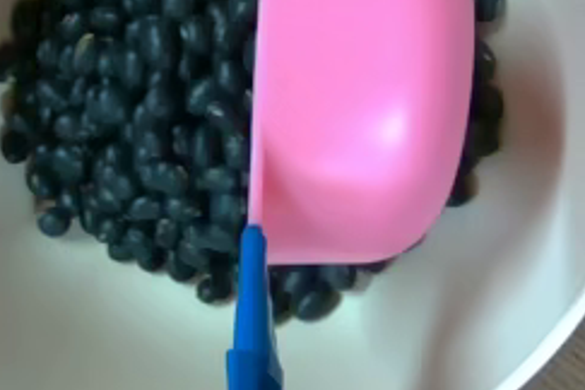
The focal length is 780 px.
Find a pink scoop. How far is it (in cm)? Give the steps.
Location: (367, 13)
Opposite edges: (256, 61), (470, 78)
Apparent size = sqrt((470 - 256)^2 + (78 - 61)^2) = 215 px
Actual size ≈ 4.0 cm
Distance = focal length * actual size / apparent size = 780 * 4.0 / 215 = 14.5 cm
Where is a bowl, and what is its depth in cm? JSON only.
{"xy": [71, 343], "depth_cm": 18.9}
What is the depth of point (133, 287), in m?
0.211
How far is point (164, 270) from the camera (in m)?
0.214
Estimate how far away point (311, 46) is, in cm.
14.1
